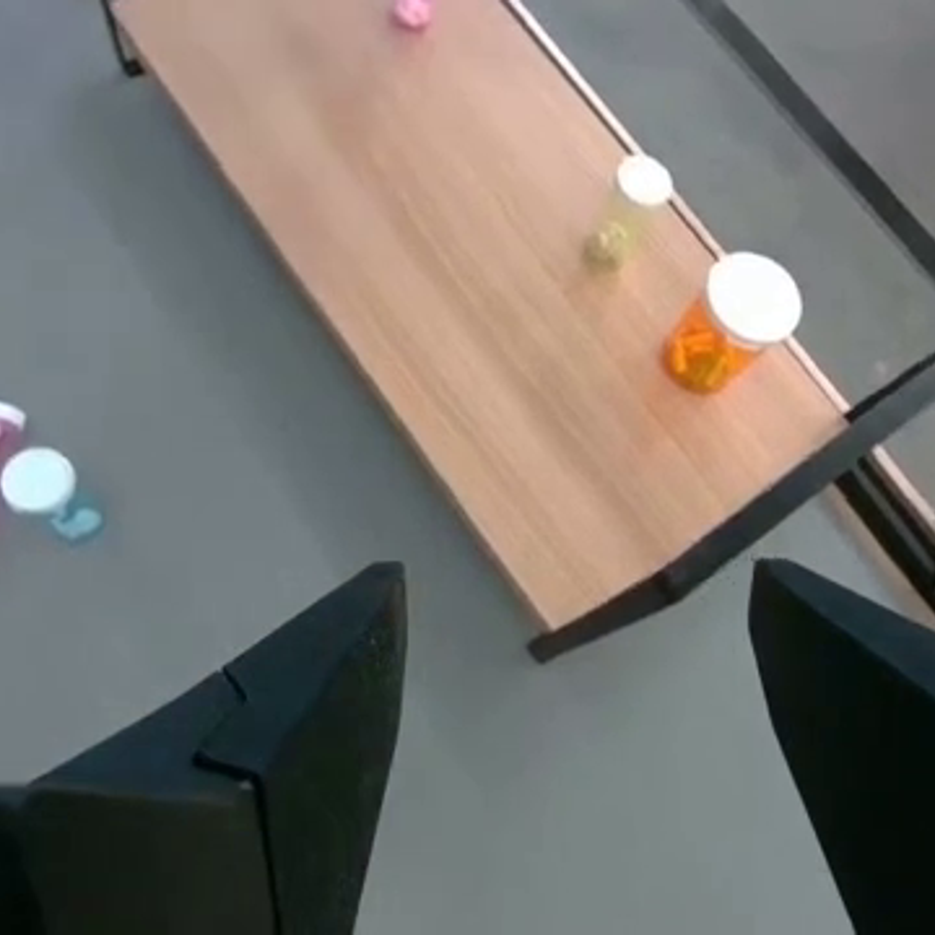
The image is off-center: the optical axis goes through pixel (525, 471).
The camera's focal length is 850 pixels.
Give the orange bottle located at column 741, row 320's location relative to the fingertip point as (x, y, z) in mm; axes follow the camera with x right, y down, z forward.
85, -80, 257

